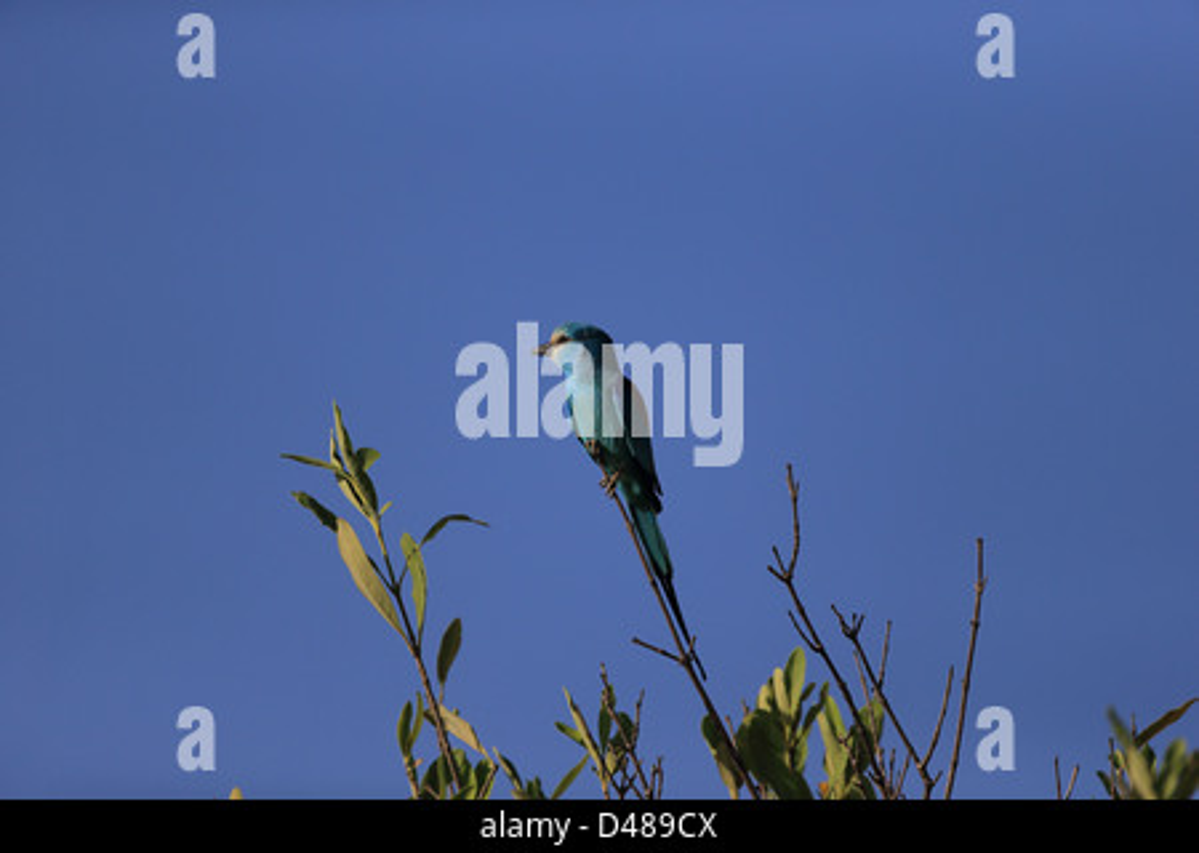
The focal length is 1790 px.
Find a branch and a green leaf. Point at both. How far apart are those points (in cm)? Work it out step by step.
Branch: pixel (811, 627), depth ≈ 159.6 cm
Green leaf: pixel (366, 574), depth ≈ 164.7 cm
Difference in the image plane ≈ 40.5 cm
Depth difference = 164.7 − 159.6 = 5.1 cm
Distance = √(difference in the image plane² + depth difference²) = √(40.5² + 5.1²) = 40.8 cm
